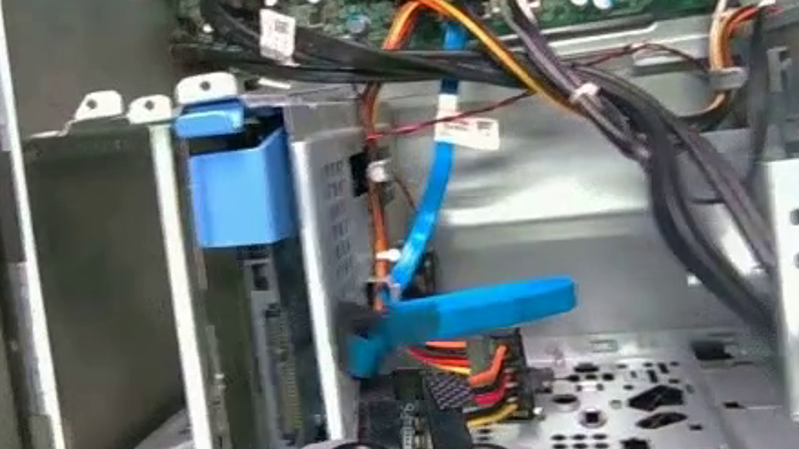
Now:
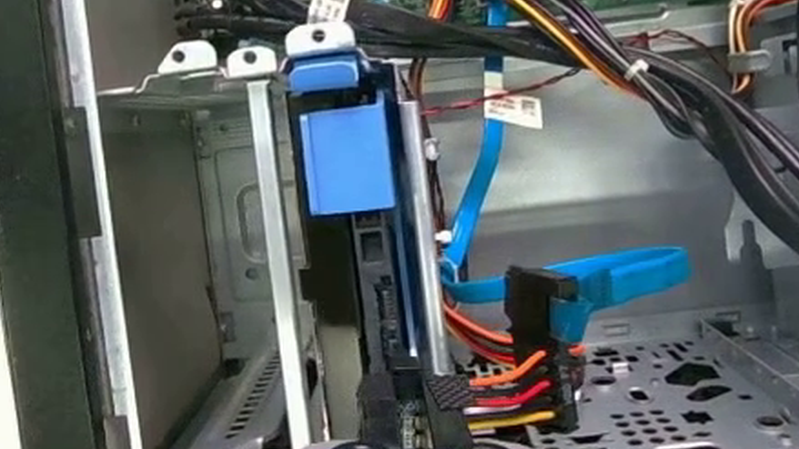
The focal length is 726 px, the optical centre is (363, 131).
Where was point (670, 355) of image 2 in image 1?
[648, 375]
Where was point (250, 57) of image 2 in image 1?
[149, 104]
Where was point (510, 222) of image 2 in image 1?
[496, 234]
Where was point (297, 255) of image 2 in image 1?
[199, 281]
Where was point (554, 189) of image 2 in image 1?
[539, 203]
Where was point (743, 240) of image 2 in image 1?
hidden
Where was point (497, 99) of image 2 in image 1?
[450, 121]
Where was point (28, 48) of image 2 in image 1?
out of view
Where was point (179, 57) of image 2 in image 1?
[92, 104]
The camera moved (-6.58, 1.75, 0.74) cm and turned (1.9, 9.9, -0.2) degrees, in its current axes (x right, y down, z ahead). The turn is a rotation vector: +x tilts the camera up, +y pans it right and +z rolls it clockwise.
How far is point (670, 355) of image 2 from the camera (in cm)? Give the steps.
In image 1: (648, 375)
Lens distortion: small
With the camera's turn undone = (648, 375) rotated by (-1.9, -9.9, 0.2) degrees = (513, 390)
Shift in x = 513 − 670 = -157 px
Pixels from centre = 513 − 363 = 150 px
Depth = (focal length × move right − pixels from centre × move ahead) / shift = (726 × (-6.58) − 150 × 0.74) / (-157) = (-4777.08 − 111) / (-157) = -4888.08 / (-157) = 31.1 cm
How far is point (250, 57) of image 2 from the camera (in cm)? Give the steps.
In image 1: (149, 104)
Lens distortion: small
With the camera's turn undone = (149, 104) rotated by (-1.9, -9.9, 0.2) degrees = (4, 126)
Shift in x = 4 − 250 = -246 px
Pixels from centre = 4 − 363 = -359 px
Depth = (focal length × move right − pixels from centre × move ahead) / shift = (726 × (-6.58) − (-359) × 0.74) / (-246) = (-4777.08 − (-265.66)) / (-246) = -4511.42 / (-246) = 18.3 cm
